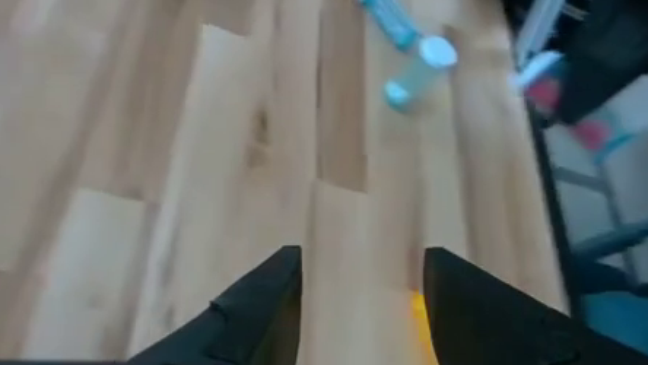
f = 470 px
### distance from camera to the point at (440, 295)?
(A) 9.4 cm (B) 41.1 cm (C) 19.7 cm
(A) 9.4 cm

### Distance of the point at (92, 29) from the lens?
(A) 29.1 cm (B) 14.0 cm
(A) 29.1 cm

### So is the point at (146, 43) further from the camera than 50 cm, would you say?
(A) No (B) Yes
(A) No

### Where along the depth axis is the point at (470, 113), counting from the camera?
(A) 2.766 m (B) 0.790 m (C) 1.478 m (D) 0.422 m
(D) 0.422 m

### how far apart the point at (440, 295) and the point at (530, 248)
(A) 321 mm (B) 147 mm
(A) 321 mm

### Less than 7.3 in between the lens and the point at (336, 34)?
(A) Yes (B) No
(B) No

